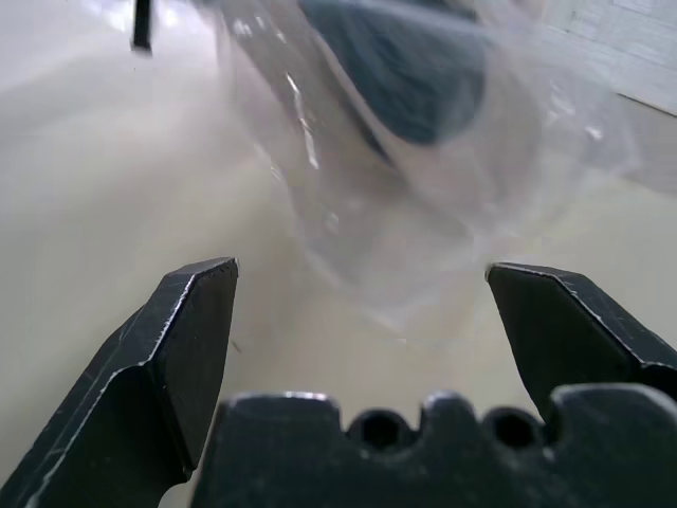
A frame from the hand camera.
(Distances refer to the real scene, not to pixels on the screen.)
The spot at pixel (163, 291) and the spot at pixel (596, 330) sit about 0.07 m from each other.
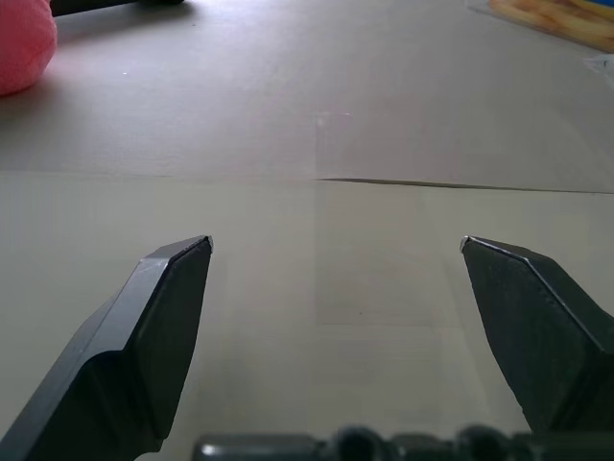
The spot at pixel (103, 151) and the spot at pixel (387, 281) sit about 0.13 m from each other.
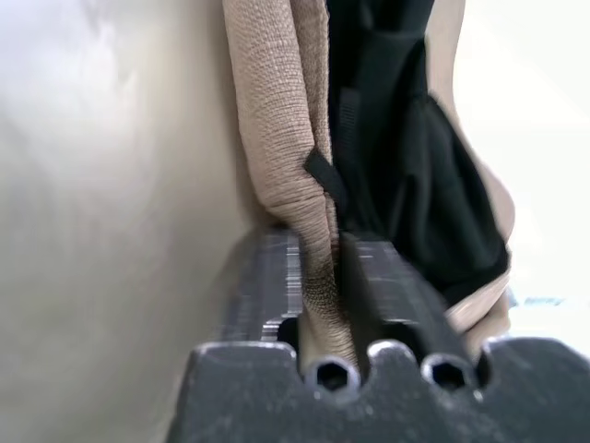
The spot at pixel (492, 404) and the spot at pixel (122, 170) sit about 0.09 m from each other.
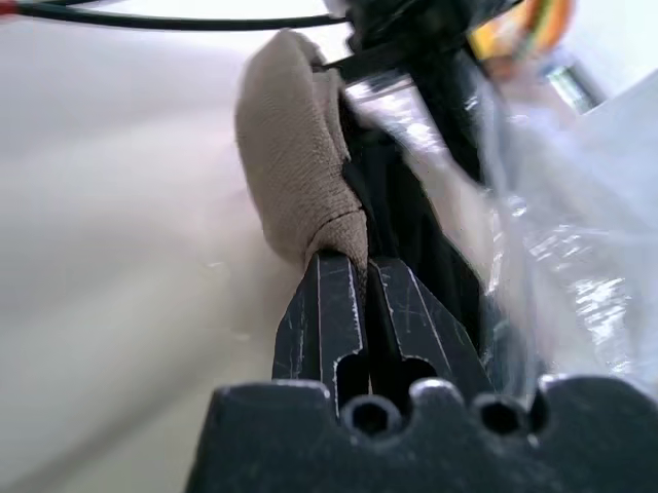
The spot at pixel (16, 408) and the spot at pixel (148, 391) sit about 0.04 m from each other.
